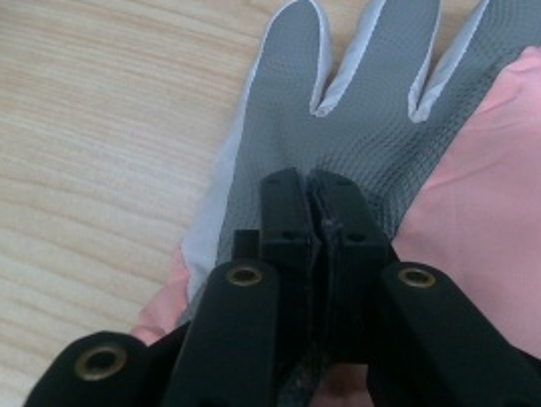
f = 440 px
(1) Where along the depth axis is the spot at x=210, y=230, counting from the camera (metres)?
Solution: approximately 0.118 metres
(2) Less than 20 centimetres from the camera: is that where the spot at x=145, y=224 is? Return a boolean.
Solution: true
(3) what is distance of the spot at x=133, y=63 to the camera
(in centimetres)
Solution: approximately 16.7 centimetres
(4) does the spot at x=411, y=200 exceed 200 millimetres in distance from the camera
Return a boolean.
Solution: false
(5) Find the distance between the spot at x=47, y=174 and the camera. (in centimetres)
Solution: approximately 14.9 centimetres
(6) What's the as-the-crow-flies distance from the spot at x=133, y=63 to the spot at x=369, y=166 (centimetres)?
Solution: approximately 10.2 centimetres
